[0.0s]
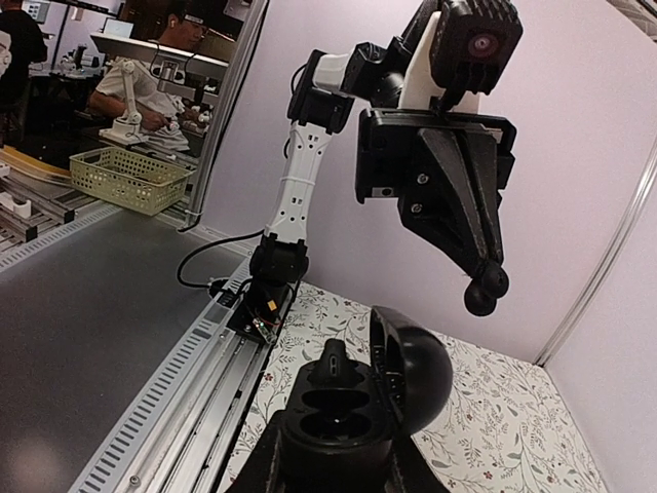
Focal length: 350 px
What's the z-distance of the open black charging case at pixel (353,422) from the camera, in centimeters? Approximately 6.8 cm.
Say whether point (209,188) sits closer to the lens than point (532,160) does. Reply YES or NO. NO.
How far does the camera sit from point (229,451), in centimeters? Approximately 35.0 cm.
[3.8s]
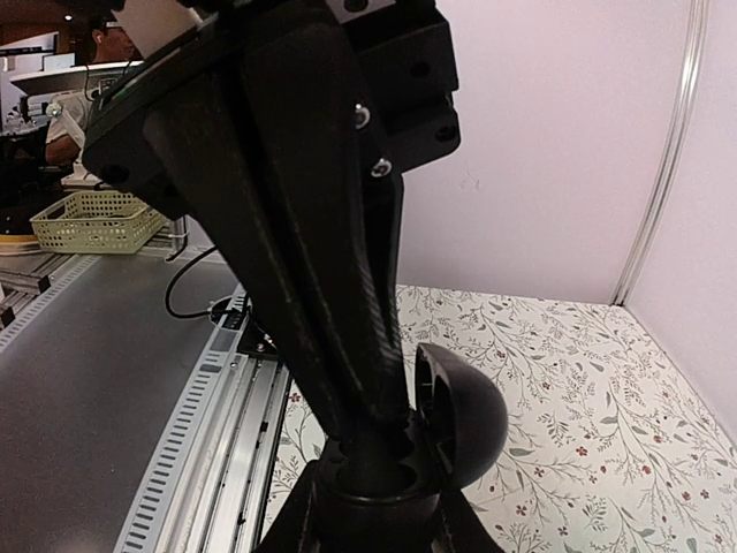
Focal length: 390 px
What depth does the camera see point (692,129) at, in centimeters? Approximately 59.6 cm.
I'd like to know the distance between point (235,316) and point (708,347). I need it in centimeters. Approximately 85.0 cm.
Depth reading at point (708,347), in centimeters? Approximately 53.3 cm.
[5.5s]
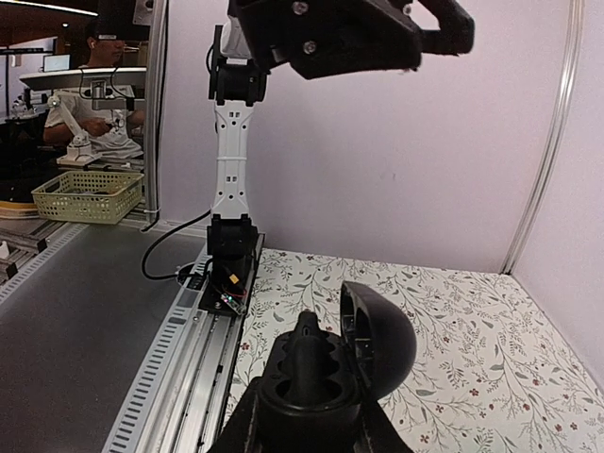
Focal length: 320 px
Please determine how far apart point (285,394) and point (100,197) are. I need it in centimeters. Approximately 83.1 cm.
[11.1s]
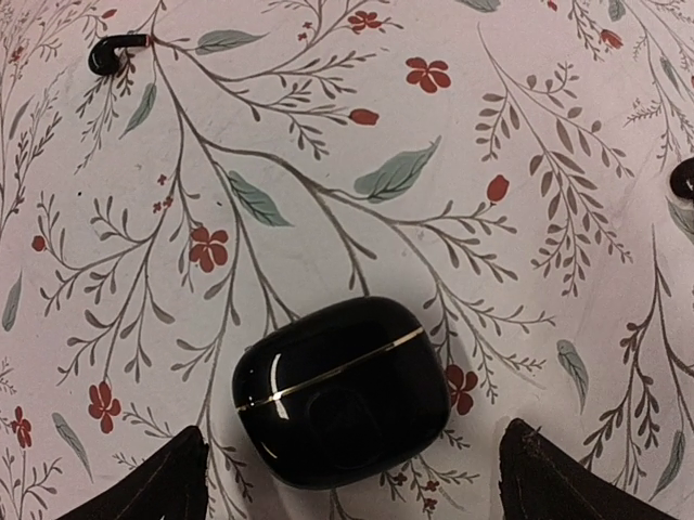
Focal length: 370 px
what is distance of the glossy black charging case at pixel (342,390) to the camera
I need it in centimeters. Approximately 8.0 cm.
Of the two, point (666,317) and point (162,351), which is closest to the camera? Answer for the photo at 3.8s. Point (162,351).
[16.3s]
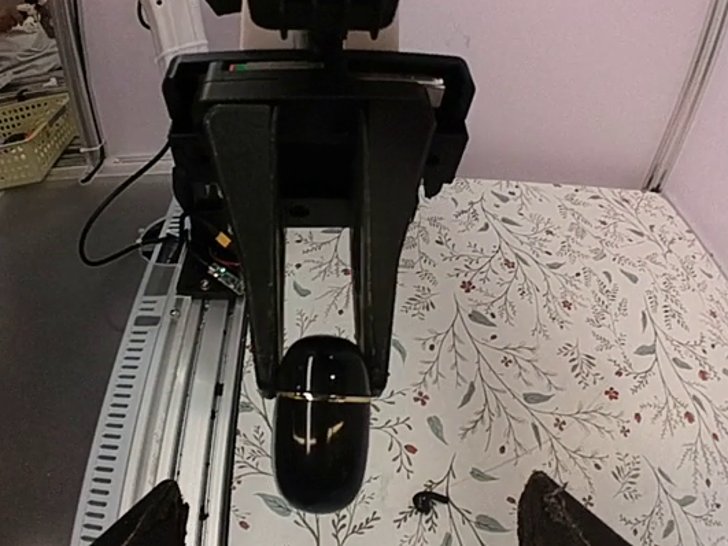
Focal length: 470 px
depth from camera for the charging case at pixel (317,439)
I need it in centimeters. Approximately 9.4 cm.
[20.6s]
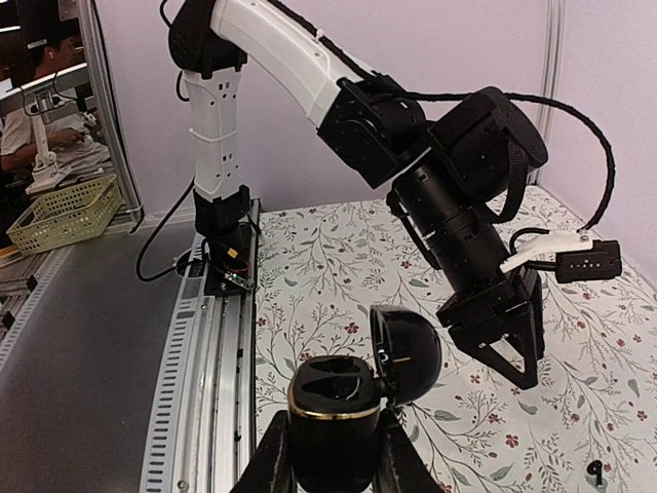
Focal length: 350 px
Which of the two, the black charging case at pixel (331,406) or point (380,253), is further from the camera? Point (380,253).
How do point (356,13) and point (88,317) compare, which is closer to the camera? Point (88,317).
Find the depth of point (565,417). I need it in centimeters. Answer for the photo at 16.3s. Approximately 41.7 cm.
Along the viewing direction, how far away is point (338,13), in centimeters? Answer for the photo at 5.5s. Approximately 11.1 cm.
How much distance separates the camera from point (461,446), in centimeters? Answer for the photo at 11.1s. Approximately 9.6 cm.
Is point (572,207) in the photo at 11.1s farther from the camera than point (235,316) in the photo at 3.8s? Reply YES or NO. NO.
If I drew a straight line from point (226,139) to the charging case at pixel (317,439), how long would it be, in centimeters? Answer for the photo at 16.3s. Approximately 7.9 cm.
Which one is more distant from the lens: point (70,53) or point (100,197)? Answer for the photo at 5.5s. Point (70,53).
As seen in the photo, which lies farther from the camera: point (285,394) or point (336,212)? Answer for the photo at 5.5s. Point (336,212).
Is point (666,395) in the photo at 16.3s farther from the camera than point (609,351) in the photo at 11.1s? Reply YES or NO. YES.
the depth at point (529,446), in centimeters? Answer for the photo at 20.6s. Approximately 29.8 cm.
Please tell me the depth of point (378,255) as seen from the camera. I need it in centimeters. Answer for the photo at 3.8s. Approximately 9.7 cm.
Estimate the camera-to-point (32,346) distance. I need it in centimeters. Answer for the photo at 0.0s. Approximately 33.2 cm.
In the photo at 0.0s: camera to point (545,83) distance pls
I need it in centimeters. Approximately 61.4 cm.
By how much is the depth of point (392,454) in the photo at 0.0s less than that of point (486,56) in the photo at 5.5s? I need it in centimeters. 53.8 cm.
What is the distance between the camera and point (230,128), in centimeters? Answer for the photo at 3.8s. Approximately 6.7 cm.
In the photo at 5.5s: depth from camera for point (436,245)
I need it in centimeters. Approximately 81.9 cm.
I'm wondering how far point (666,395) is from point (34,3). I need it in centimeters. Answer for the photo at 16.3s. Approximately 105.8 cm.
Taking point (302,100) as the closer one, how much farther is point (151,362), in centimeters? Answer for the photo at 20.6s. Approximately 14.2 cm.
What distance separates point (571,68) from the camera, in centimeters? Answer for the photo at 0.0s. Approximately 58.9 cm.
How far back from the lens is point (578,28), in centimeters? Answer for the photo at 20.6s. Approximately 54.3 cm.
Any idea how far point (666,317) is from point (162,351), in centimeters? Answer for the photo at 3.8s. Approximately 94.1 cm.
